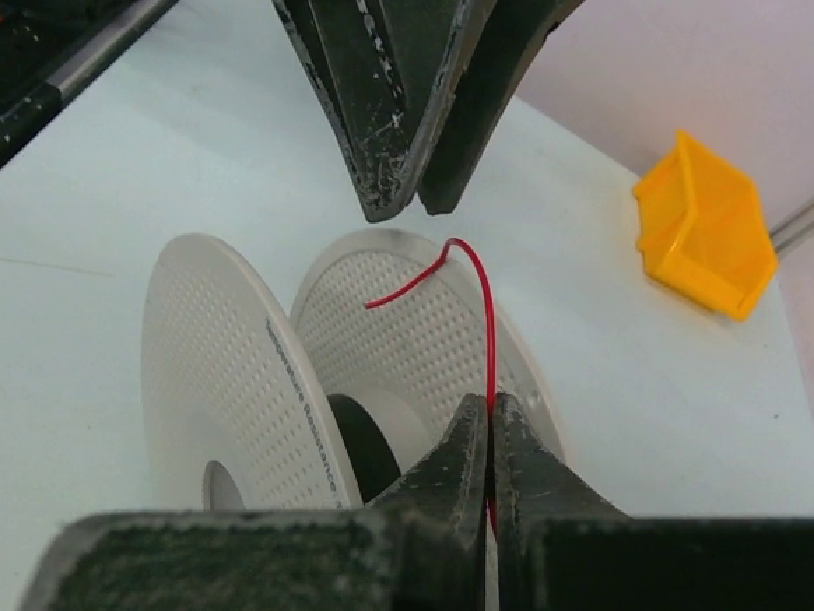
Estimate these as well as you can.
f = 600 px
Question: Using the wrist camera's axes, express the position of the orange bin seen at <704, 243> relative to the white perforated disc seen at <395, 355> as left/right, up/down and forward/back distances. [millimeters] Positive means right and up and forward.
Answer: [273, 113, 473]

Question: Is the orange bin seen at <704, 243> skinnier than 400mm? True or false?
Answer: true

